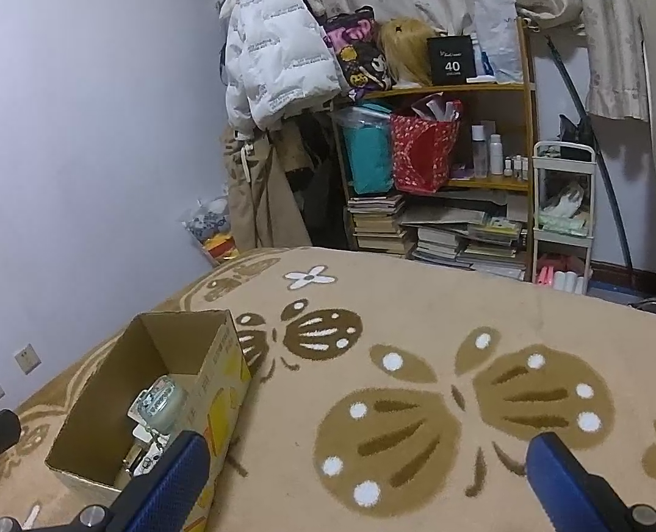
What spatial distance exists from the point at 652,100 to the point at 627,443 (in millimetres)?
1006

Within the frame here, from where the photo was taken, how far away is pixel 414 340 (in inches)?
18.62

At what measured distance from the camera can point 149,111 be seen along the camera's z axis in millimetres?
1330

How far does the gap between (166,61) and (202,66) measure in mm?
174

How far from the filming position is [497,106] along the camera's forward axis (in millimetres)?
1140

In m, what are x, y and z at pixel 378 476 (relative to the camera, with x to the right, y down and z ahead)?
(0.044, 0.196, 0.309)

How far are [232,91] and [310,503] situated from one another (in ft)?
4.10

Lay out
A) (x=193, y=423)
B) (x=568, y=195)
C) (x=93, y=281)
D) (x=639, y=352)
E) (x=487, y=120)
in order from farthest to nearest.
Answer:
1. (x=93, y=281)
2. (x=487, y=120)
3. (x=568, y=195)
4. (x=639, y=352)
5. (x=193, y=423)

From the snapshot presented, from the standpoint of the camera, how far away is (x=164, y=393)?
0.33m

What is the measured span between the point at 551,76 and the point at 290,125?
3.189 ft

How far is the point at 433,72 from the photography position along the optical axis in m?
1.06

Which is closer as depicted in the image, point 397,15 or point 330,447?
point 330,447

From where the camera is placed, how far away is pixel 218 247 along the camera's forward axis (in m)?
1.50

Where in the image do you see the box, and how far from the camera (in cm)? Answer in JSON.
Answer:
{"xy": [95, 409], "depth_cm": 34.2}

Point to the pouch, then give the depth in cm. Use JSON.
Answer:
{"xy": [159, 406], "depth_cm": 31.5}

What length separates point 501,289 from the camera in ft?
1.80

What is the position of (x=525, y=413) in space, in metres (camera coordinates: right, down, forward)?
(0.204, 0.148, 0.328)

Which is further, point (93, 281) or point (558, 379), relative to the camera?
point (93, 281)

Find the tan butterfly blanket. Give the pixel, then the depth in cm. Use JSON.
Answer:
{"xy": [431, 409], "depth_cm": 36.8}

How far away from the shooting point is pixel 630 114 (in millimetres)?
774
